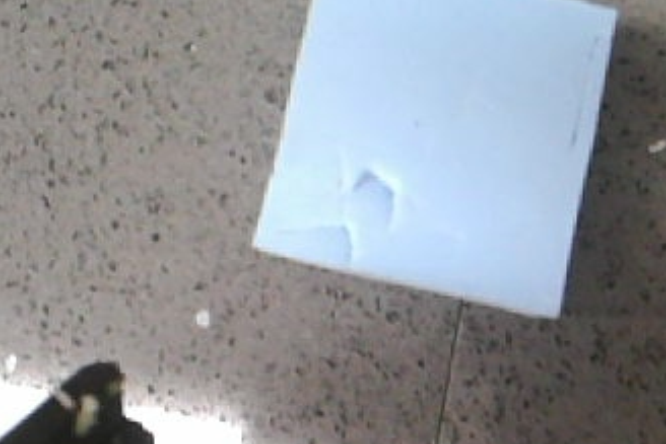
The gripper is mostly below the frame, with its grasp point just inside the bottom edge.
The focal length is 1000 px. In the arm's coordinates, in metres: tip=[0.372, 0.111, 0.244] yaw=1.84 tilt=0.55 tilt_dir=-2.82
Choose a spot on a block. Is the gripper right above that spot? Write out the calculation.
Block: pixel (433, 149)
Going straight down, the gripper lands at: (452, 387)
Offset right in the image ≈ -0.002 m
Offset up in the image ≈ 0.047 m
Image right, in the arm's axes = (cos(yaw), sin(yaw)) = (cos(1.84), sin(1.84)) = (-0.266, 0.964)
Image up, in the arm's axes = (-sin(yaw), cos(yaw)) = (-0.964, -0.266)
Move = offset right * image right + offset up * image up = -0.002 * (-0.266, 0.964) + 0.047 * (-0.964, -0.266) = (-0.045, -0.014) m
Target = tip + move = (0.372, 0.111) + (-0.045, -0.014) = (0.327, 0.097) m
Length of the move = sqrt((-0.045)^2 + (-0.014)^2) = 0.047 m
Lined up (within 0.02 m)? 0.047 >= 0.02, so no
